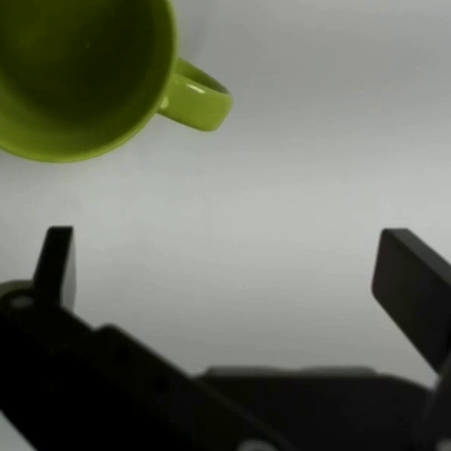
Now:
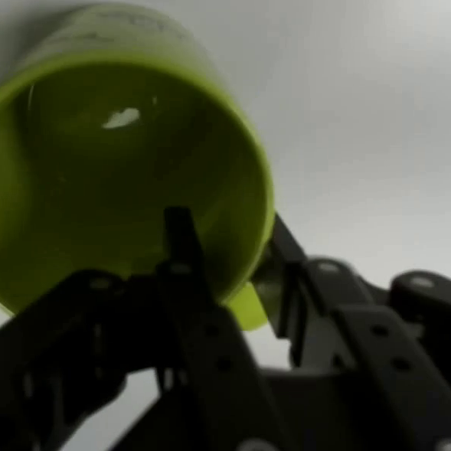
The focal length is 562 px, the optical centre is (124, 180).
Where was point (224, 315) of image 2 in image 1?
on the gripper
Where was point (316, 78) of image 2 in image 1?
out of view
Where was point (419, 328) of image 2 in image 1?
on the gripper
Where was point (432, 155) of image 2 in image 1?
[299, 28]
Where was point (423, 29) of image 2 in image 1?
out of view
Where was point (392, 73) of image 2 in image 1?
out of view
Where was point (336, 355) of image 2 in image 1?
on the gripper
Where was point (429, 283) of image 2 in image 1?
on the gripper
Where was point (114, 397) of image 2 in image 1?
on the gripper
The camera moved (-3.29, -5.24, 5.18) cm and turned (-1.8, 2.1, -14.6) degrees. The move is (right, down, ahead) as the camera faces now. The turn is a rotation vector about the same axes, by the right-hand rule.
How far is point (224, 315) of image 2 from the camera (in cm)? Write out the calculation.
Same point in image 1: it moves with the camera, so can't triangulate
Estimated depth ≈ 10.3 cm
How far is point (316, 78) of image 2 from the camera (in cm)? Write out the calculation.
Same point in image 1: out of view, so can't triangulate
Estimated depth ≈ 22.5 cm
